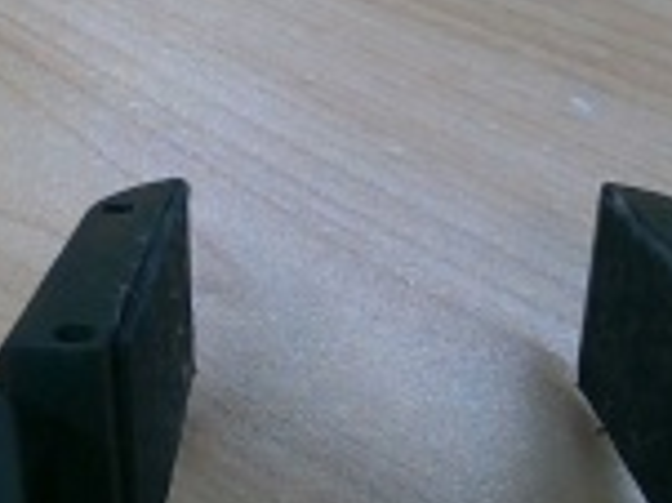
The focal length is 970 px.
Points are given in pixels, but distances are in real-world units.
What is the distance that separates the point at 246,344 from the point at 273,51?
1.80 inches

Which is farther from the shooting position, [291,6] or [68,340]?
[291,6]

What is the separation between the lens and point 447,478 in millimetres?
107

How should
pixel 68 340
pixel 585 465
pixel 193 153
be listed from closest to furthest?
pixel 68 340 < pixel 585 465 < pixel 193 153

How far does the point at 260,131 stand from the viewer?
0.130 meters

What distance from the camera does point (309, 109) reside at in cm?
13.2

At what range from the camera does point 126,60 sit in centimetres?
13.6

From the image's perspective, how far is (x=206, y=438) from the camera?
0.357ft

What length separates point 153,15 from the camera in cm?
14.1

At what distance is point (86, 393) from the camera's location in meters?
0.069

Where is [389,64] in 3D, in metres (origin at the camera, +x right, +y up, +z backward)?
(0.007, 0.026, -0.136)

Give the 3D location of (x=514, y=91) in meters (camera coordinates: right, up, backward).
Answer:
(0.024, 0.022, -0.134)

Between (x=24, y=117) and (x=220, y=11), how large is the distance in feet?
0.106

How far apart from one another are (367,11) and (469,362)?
56 millimetres

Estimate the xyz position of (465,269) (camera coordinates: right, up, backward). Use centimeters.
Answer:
(1.6, -0.2, -12.0)

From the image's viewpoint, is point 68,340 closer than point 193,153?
Yes

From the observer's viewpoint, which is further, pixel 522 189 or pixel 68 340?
pixel 522 189

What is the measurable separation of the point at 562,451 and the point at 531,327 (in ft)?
0.050

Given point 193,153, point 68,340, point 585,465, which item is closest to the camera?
point 68,340

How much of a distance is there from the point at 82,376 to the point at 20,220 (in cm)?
6.0

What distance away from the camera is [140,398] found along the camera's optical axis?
74 millimetres

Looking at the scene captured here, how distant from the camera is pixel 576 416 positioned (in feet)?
0.362

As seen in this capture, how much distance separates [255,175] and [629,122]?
5.1 centimetres
